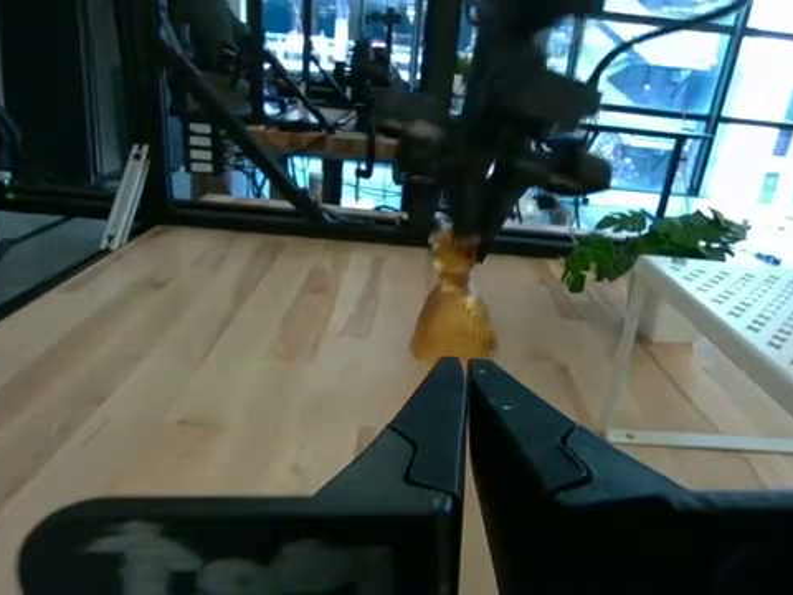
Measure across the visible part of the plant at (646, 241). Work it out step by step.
Physical span ≈ 16.4 cm
Opposite edges: (566, 260), (733, 222)
Apparent span = √((733 - 566)² + (260 - 222)²) = 171 px
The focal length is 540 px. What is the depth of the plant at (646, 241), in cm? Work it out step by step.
Distance = focal length · physical span / apparent span = 540 · 16.4 / 171 = 51.8 cm
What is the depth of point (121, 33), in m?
0.671
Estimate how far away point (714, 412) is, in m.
0.442
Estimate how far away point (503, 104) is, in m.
0.366
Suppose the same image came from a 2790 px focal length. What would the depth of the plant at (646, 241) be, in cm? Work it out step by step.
Distance = focal length · physical span / apparent span = 2790 · 16.4 / 171 = 267.6 cm
